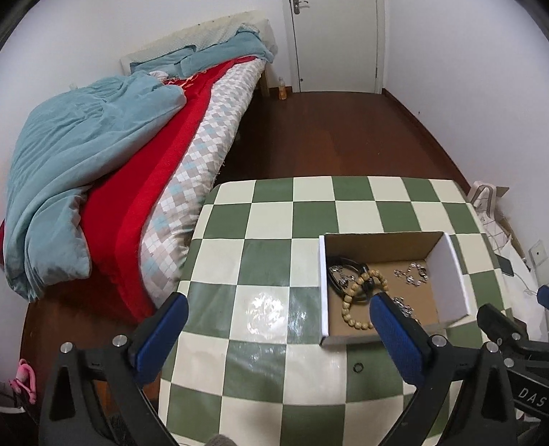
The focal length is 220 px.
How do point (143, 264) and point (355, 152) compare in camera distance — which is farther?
point (355, 152)

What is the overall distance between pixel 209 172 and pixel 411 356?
20.89 inches

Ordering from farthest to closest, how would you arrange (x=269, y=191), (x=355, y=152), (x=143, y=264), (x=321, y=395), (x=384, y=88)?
(x=384, y=88)
(x=355, y=152)
(x=269, y=191)
(x=143, y=264)
(x=321, y=395)

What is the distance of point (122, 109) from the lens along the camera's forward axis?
53.3 cm

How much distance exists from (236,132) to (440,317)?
2.424 feet

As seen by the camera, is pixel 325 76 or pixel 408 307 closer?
pixel 408 307

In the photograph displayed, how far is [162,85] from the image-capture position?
65.2cm

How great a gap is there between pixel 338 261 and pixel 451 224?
0.24 meters

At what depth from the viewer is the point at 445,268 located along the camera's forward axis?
0.730 feet

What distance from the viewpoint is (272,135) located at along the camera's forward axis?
138.8cm

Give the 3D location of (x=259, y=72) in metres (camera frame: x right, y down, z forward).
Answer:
(-0.100, -0.978, 1.194)

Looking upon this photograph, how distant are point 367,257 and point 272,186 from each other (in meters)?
0.22

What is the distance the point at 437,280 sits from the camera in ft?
0.78

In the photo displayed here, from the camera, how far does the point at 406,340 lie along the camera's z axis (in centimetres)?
6.6

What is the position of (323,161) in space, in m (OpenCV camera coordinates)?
(0.265, -0.332, 1.147)

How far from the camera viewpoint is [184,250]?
376 millimetres

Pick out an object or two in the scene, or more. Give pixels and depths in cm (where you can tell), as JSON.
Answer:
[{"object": "bed", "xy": [204, 129], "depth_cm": 59.9}, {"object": "blue blanket", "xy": [78, 157]}, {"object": "white door", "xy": [334, 39]}]

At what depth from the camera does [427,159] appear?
3.634ft
